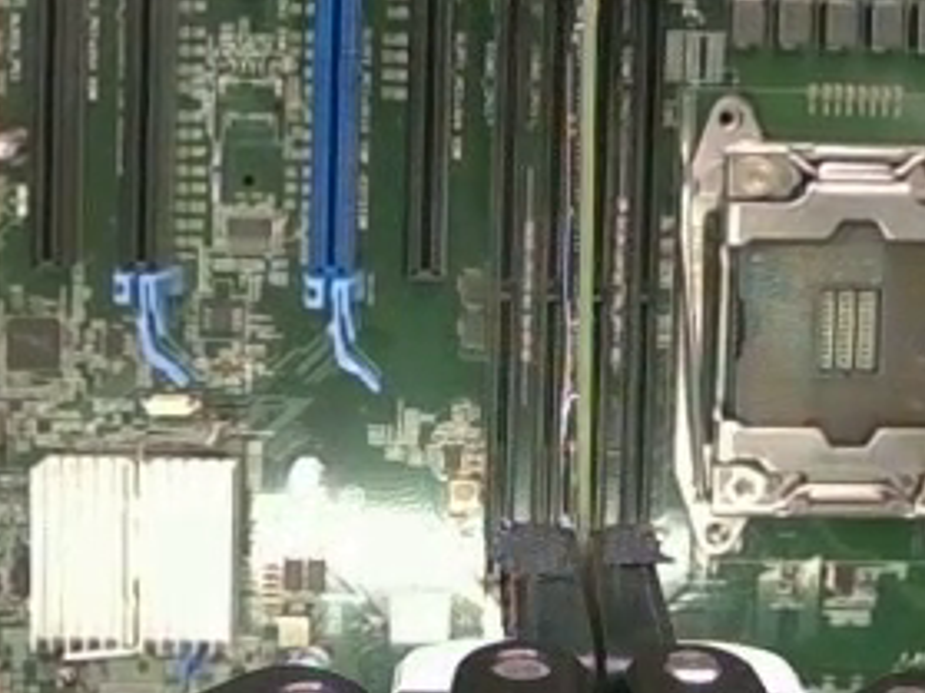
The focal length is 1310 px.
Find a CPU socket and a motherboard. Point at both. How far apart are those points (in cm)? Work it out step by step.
CPU socket: at (847, 273), depth ≈ 29.5 cm
Motherboard: at (412, 117), depth ≈ 29.3 cm
Offset across the image ≈ 10.4 cm
Depth offset = 29.5 − 29.3 = 0.2 cm
Total distance = √(offset across the image² + depth offset²) = √(10.4² + 0.2²) = 10.4 cm
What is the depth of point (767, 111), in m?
0.296
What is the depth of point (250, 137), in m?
0.293
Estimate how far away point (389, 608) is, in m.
0.298
